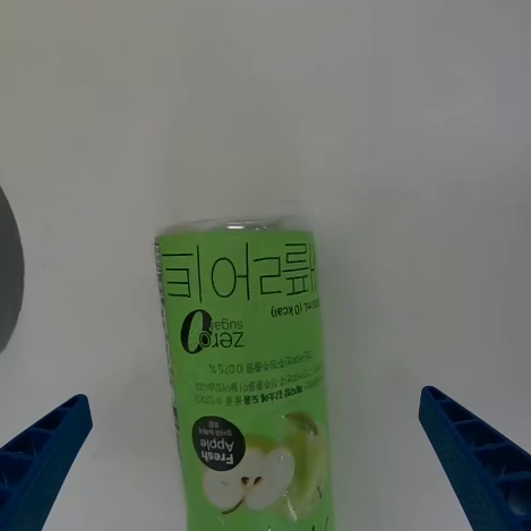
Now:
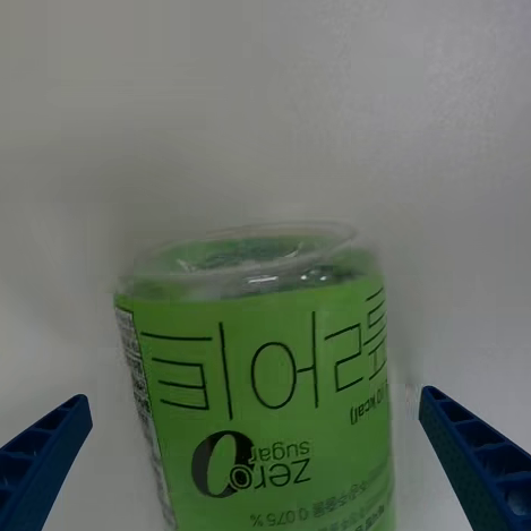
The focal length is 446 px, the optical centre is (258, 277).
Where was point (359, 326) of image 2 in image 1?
[279, 259]
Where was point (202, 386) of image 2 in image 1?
[187, 282]
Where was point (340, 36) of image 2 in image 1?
[310, 99]
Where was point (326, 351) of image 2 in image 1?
[255, 268]
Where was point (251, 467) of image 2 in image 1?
[210, 333]
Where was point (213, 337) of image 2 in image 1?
[193, 253]
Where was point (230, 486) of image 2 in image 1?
[199, 345]
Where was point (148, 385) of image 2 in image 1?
[163, 287]
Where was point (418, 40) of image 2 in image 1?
[357, 100]
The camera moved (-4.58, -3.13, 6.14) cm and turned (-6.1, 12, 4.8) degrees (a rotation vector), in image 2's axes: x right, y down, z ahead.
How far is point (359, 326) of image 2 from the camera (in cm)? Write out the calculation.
In image 1: (279, 259)
Lens distortion: small
With the camera's turn undone = (279, 259) rotated by (6.1, -12, -4.8) degrees = (181, 213)
Disparity in x = 181 - 359 = -178 px
Pixels from centre = 181 - 258 = -77 px
Depth = (focal length × move right - pixels from centre × move ahead) / disparity = (446 × (-4.58) - (-77) × 6.14) / (-178) = (-2042.68 - (-472.78)) / (-178) = -1569.9 / (-178) = 8.8 cm
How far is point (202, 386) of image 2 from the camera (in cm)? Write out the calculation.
In image 1: (187, 282)
Lens distortion: small
With the camera's turn undone = (187, 282) rotated by (6.1, -12, -4.8) degrees = (85, 244)
Disparity in y = 244 - 386 = -142 px
Pixels from centre = 244 - 277 = -33 px
Depth = (focal length × move down - pixels from centre × move ahead) / disparity = (446 × (-3.13) - (-33) × 6.14) / (-142) = (-1395.98 - (-202.62)) / (-142) = -1193.36 / (-142) = 8.4 cm
